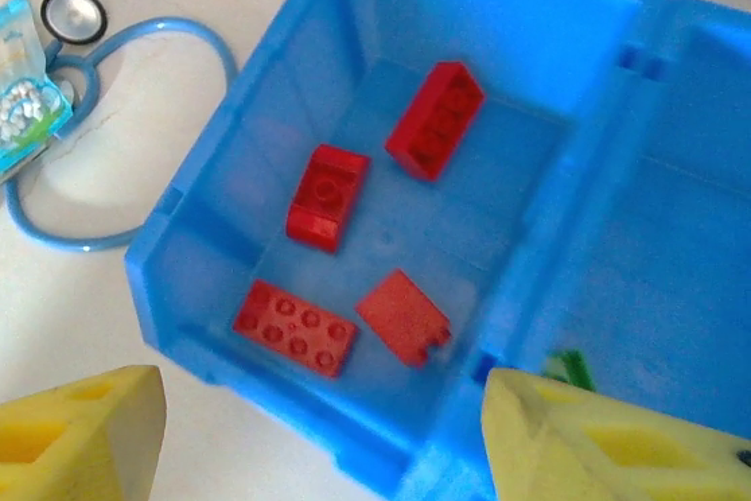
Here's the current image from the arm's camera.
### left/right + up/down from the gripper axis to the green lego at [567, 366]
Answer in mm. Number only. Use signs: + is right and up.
(119, -114)

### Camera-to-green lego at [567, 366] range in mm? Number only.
256

